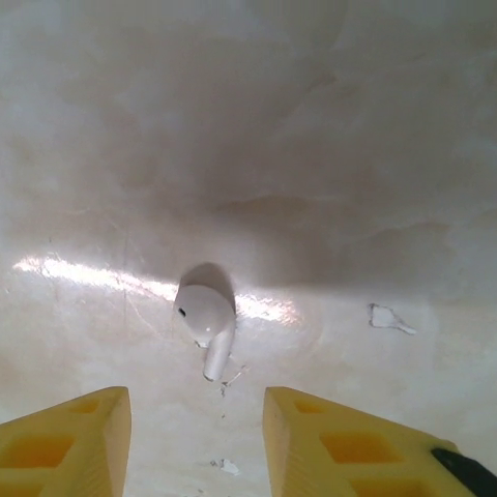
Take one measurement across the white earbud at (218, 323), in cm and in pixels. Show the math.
Real size ≈ 1.4 cm
Edges: (193, 336), (235, 315)
Size in pixels = √((235 − 193)² + (336 − 315)²) = 47 px
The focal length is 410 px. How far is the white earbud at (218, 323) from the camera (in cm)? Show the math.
Depth = focal length × real size / size in pixels = 410 × 1.4 / 47 = 12.2 cm
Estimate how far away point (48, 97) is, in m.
0.102
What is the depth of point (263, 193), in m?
0.106
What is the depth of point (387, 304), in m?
0.115
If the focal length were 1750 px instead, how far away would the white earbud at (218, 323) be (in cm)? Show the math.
Depth = focal length × real size / size in pixels = 1750 × 1.4 / 47 = 52.1 cm
